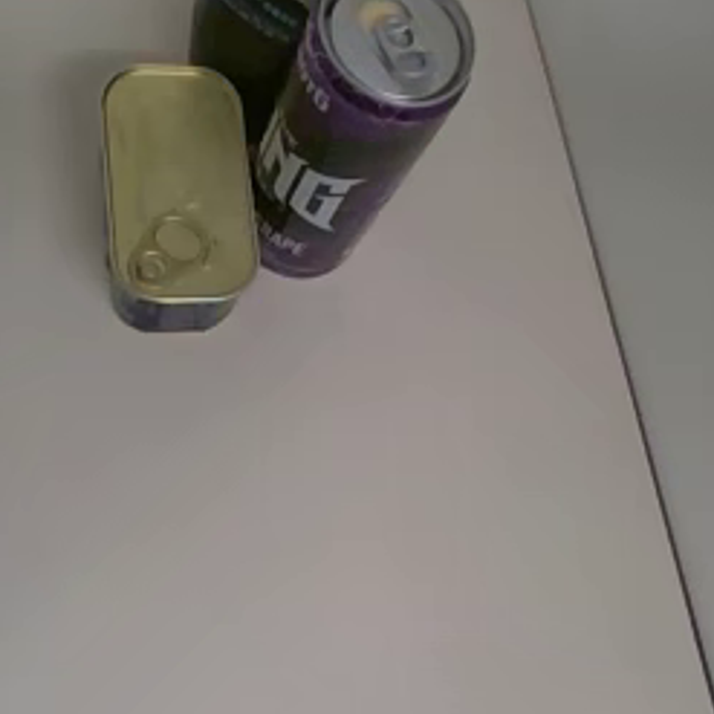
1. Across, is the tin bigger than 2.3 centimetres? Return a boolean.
true
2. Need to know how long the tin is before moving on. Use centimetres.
Approximately 10.6 centimetres.
